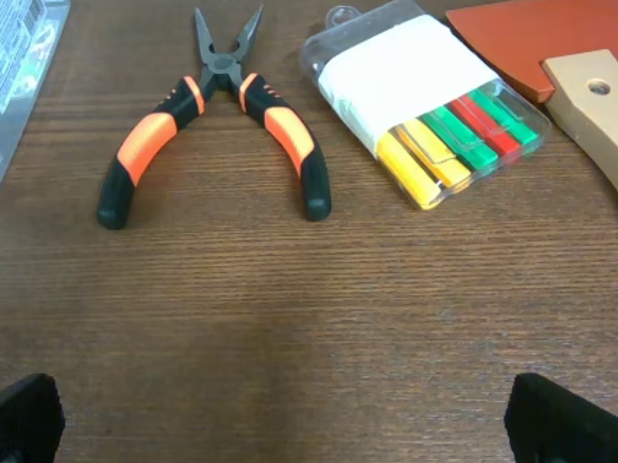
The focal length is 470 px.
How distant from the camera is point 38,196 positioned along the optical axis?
0.742ft

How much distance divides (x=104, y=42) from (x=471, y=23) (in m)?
0.220

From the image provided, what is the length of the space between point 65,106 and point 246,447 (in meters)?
0.208

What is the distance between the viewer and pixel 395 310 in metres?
0.199

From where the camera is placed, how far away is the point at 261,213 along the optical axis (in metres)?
0.222

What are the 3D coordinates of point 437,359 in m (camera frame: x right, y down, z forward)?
(0.050, 0.050, 0.189)

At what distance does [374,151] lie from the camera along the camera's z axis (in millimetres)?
222

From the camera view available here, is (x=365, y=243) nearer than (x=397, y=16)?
Yes

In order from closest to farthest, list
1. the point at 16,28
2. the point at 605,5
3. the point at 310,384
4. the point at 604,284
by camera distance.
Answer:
the point at 310,384
the point at 604,284
the point at 16,28
the point at 605,5

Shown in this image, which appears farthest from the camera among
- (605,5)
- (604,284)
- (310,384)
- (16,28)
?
(605,5)

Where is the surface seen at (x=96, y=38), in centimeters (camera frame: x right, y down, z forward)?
(-13.4, -12.2, 28.4)

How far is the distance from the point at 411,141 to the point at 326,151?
4.5 cm

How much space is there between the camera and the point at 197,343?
0.191m

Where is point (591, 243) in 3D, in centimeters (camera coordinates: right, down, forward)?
(12.5, 0.5, 21.6)

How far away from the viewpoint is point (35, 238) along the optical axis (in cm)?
21.4

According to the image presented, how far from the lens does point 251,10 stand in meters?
0.298

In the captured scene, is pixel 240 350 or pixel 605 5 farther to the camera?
pixel 605 5

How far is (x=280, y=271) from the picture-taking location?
0.207m

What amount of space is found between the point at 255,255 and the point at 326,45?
0.119 m

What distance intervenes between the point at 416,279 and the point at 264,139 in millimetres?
105

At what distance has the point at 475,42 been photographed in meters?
0.262

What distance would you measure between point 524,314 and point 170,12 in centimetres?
27.0

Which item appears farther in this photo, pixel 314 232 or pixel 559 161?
pixel 559 161
